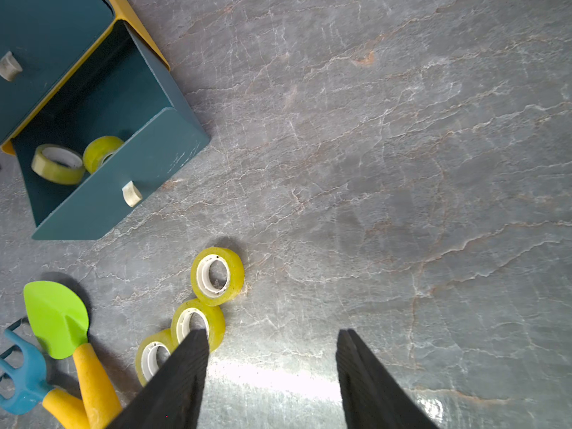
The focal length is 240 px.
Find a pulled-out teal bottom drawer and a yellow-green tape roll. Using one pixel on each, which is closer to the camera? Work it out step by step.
Pulled-out teal bottom drawer: at (121, 97), depth ≈ 31.4 cm
Yellow-green tape roll: at (211, 295), depth ≈ 21.9 cm
Compare the depths: 21.9 < 31.4
Closer: yellow-green tape roll
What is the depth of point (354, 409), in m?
0.080
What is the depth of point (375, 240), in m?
0.202
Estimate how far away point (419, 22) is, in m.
0.221
